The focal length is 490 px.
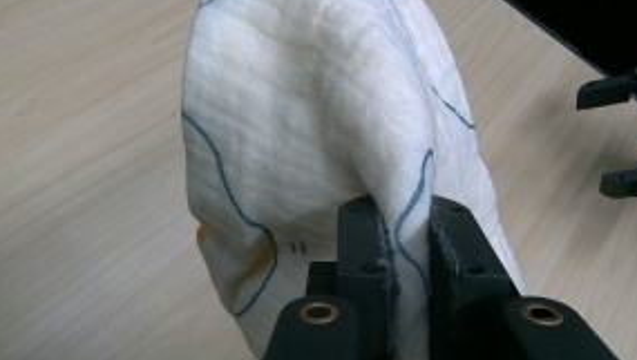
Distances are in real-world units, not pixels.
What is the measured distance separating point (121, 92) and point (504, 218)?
0.273 meters

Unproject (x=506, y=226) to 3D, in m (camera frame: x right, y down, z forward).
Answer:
(0.135, 0.034, 0.336)

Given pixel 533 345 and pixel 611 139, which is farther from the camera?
pixel 611 139

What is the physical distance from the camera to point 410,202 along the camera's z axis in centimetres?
8.8

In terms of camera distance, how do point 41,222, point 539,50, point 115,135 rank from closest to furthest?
point 41,222
point 115,135
point 539,50

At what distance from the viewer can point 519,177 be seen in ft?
1.192

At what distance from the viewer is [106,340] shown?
0.798 ft

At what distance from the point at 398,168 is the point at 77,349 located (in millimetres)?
217

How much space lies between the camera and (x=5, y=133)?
290 mm

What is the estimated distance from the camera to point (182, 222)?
0.284 metres

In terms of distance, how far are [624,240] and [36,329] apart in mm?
390

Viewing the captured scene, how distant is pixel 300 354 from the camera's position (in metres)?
0.062

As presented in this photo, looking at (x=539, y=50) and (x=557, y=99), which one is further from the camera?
(x=539, y=50)

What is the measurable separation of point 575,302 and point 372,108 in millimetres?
297

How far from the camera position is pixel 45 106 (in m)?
0.305

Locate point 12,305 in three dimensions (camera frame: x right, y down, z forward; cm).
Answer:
(-14.9, 6.1, 24.3)

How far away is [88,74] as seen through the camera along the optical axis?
32.3 cm

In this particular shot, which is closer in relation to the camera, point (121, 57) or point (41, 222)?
point (41, 222)

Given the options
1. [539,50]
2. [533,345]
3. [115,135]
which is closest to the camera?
[533,345]

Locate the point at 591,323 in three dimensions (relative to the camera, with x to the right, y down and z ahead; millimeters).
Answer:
(185, 97, 309)

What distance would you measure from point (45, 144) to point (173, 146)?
0.227 ft

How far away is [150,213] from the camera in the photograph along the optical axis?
283mm
